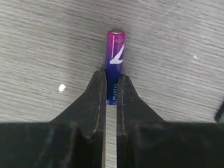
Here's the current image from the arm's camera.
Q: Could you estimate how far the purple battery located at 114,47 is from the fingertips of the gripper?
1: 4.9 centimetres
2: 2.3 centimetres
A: 2
